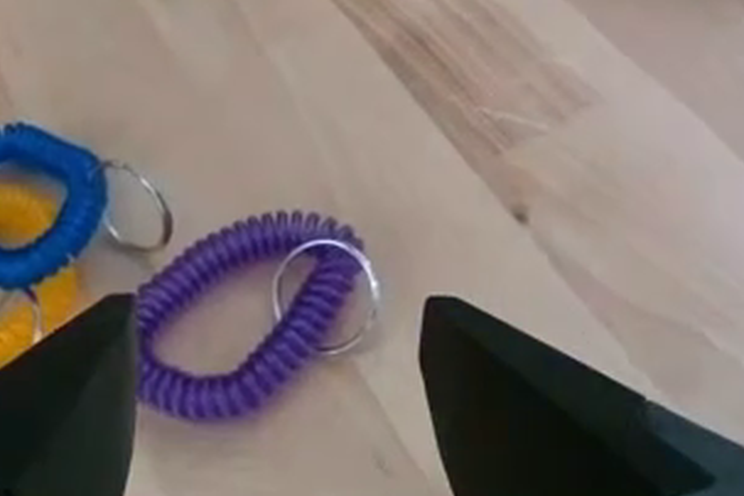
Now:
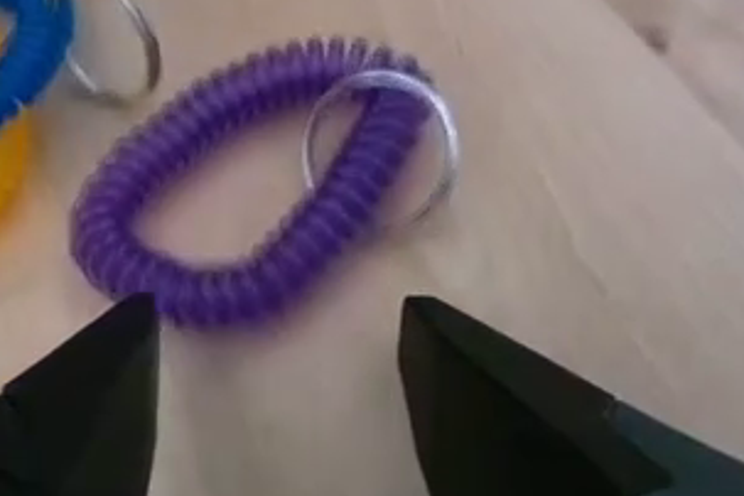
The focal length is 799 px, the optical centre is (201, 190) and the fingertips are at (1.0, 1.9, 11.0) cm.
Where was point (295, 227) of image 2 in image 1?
[267, 348]
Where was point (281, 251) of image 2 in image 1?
[257, 366]
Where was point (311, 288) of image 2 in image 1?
[279, 393]
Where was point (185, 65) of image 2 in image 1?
[189, 228]
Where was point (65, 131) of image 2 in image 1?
[101, 276]
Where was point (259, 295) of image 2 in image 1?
[242, 398]
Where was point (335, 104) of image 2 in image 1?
[295, 262]
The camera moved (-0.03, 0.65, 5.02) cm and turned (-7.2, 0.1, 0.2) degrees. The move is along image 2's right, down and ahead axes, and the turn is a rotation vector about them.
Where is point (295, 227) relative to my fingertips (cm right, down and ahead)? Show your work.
In image 1: (267, 348)
Lens distortion: small
With the camera's turn undone = (267, 348) rotated by (7.2, -0.1, -0.2) degrees = (265, 245)
Parallax in x = 265 - 295 = -30 px
Pixels from centre = 265 - 201 = 64 px
Depth = (focal length * move right - pixels from centre * move ahead) / parallax = (799 * (-0.03) - 64 * 5.02) / (-30) = (-23.97 - 321.28) / (-30) = -345.25 / (-30) = 11.5 cm
Right of the camera = (x - centre x) * depth / focal length = (295 - 201) * 11.5 / 799 = 1.4 cm
Down from the camera = (y - centre y) * depth / focal length = (227 - 190) * 11.5 / 799 = 0.5 cm
From the fingertips = (right, down, depth) - fingertips = (1.4, 0.5, 11.5) - (1.0, 1.9, 11.0) = (0.4, -1.4, 0.5) cm
Between the fingers? maybe
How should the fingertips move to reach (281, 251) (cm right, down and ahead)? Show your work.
In image 1: (257, 366)
Lens distortion: small
With the camera's turn undone = (257, 366) rotated by (7.2, -0.1, -0.2) degrees = (255, 263)
Parallax in x = 255 - 281 = -26 px
Pixels from centre = 255 - 201 = 54 px
Depth = (focal length * move right - pixels from centre * move ahead) / parallax = (799 * (-0.03) - 54 * 5.02) / (-26) = (-23.97 - 271.08) / (-26) = -295.05 / (-26) = 11.3 cm
Right of the camera = (x - centre x) * depth / focal length = (281 - 201) * 11.3 / 799 = 1.1 cm
Down from the camera = (y - centre y) * depth / focal length = (251 - 190) * 11.3 / 799 = 0.9 cm
From the fingertips = (right, down, depth) - fingertips = (1.1, 0.9, 11.3) - (1.0, 1.9, 11.0) = (0.1, -1.0, 0.3) cm
Between the fingers? maybe
